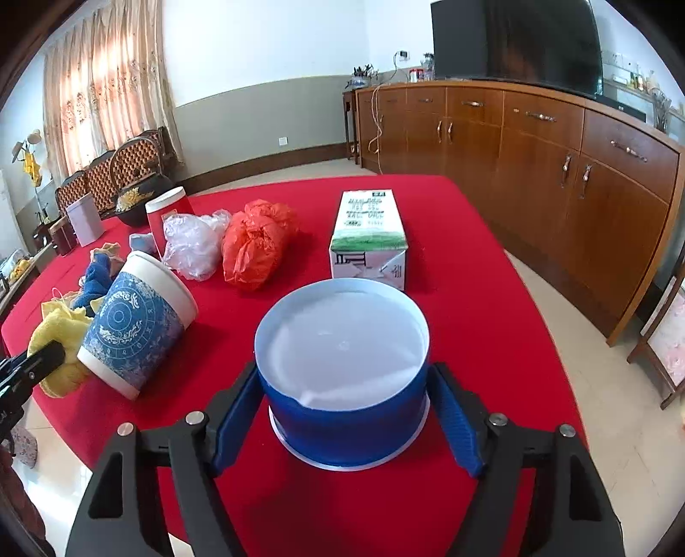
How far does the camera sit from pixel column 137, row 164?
Depth: 1.643 meters.
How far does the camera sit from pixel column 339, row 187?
Depth: 0.398 meters.
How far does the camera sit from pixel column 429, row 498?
Depth: 0.085 meters.
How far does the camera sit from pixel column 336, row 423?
Depth: 0.082 meters.
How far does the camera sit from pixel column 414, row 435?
Depth: 0.109 meters.
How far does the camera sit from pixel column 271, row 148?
Depth: 2.249 meters.
